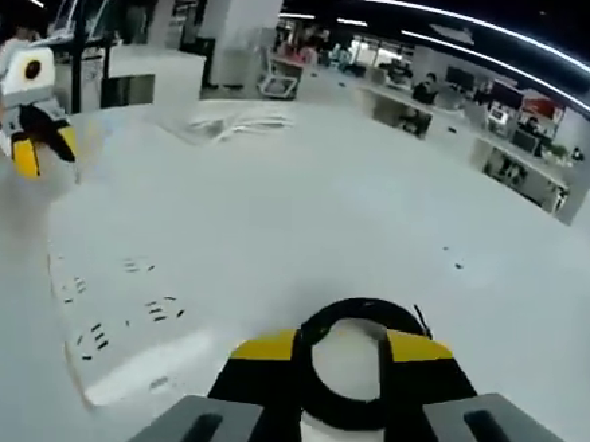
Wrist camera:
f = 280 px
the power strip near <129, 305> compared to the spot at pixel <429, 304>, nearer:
power strip near <129, 305>
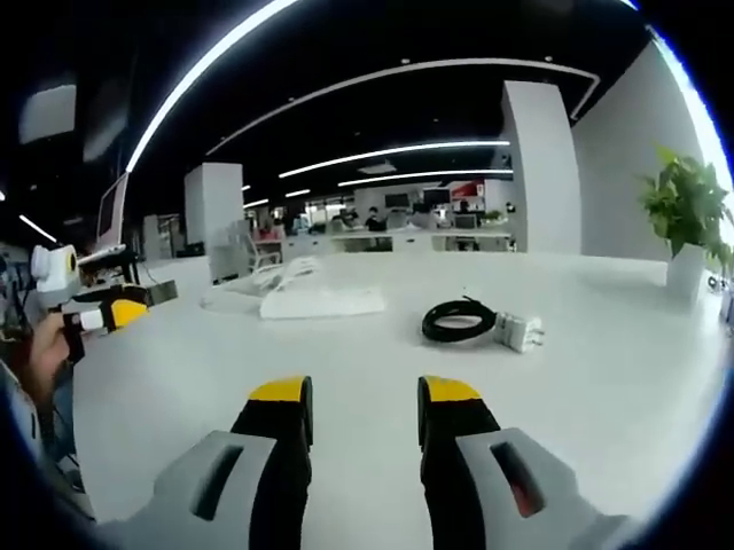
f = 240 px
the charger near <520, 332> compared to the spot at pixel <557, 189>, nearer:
charger near <520, 332>
